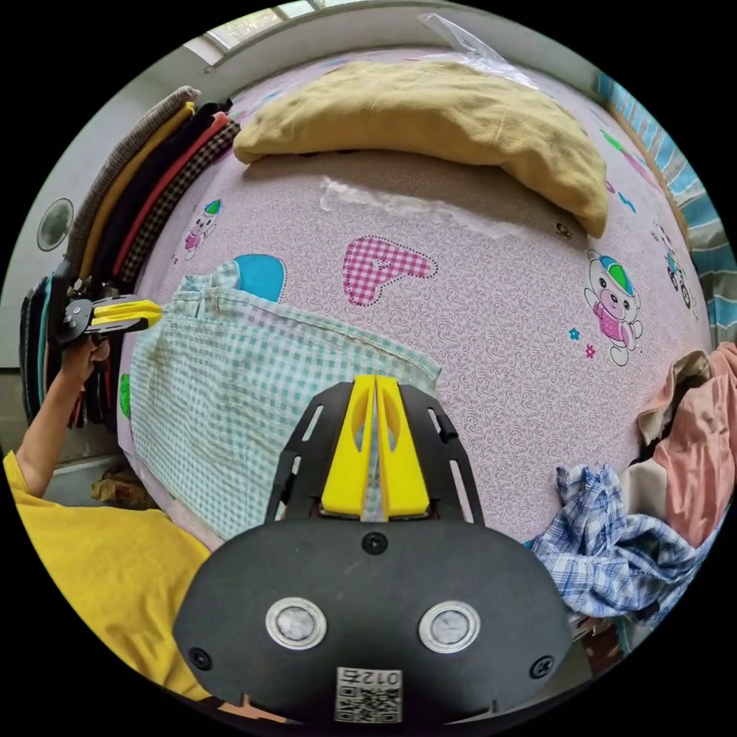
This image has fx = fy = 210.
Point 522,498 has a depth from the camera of eighteen centimetres.
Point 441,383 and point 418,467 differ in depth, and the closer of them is point 418,467.
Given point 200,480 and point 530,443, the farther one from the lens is point 200,480.
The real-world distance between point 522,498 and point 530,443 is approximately seven centimetres.
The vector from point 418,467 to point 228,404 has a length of twenty-five centimetres.
